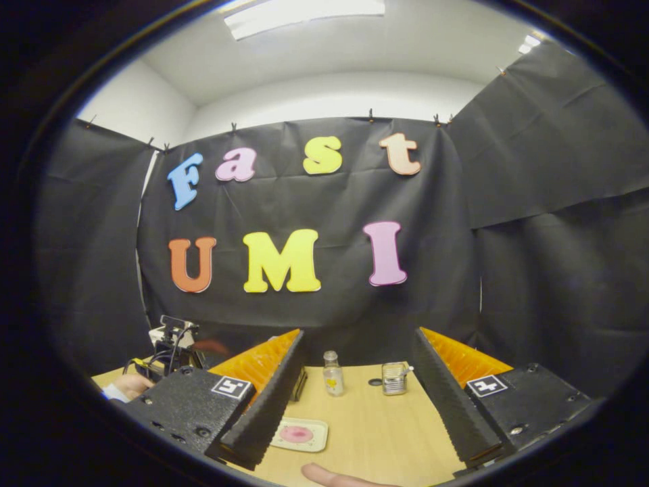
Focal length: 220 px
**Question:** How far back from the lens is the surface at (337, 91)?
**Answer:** About 1236mm.

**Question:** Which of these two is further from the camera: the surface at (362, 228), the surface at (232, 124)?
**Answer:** The surface at (232, 124).

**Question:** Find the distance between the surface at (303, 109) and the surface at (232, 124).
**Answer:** About 465mm.

